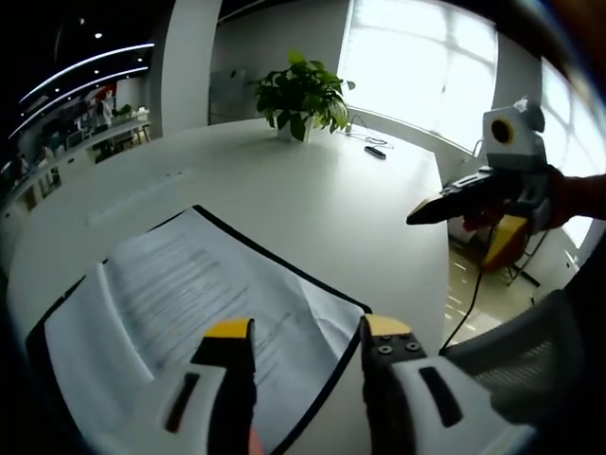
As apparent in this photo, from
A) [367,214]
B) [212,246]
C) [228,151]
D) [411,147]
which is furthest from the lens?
[411,147]

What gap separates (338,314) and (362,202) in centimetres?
26.7

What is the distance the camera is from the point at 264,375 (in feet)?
0.41

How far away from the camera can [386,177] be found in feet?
1.80

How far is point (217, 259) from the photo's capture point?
0.22 meters

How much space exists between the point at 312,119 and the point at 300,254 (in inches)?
23.22

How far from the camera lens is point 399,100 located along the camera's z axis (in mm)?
1702

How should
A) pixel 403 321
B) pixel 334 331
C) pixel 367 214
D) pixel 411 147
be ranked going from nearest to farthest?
pixel 334 331 → pixel 403 321 → pixel 367 214 → pixel 411 147

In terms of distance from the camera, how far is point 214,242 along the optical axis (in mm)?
243

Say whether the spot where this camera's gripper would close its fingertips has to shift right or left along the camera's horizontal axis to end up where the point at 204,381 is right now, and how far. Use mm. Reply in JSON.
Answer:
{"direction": "left", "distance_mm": 39}

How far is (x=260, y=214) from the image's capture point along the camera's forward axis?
12.46 inches

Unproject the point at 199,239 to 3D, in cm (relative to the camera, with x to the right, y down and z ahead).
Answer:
(-14.4, 1.6, 24.1)

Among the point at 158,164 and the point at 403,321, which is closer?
the point at 403,321

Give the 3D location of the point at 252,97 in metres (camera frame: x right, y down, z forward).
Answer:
(-0.802, -1.924, 2.429)

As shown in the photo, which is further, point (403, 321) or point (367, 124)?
point (367, 124)

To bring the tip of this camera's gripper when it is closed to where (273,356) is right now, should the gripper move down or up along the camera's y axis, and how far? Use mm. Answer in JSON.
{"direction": "down", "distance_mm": 49}

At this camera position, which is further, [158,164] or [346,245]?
[158,164]

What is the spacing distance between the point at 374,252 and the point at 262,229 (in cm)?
16.6

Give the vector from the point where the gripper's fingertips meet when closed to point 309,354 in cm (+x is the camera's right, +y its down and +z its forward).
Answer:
(-0.1, 5.0, 3.0)

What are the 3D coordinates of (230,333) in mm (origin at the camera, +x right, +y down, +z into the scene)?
(-38, 53, 84)

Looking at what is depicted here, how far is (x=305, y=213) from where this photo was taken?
0.33 meters

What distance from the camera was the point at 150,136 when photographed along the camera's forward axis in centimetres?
204.8

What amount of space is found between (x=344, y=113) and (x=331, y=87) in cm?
11.6

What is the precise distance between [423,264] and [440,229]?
0.15 metres

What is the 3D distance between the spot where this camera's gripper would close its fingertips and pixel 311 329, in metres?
0.06

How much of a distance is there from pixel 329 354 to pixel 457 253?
6.697 feet

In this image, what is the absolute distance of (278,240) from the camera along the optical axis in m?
0.27
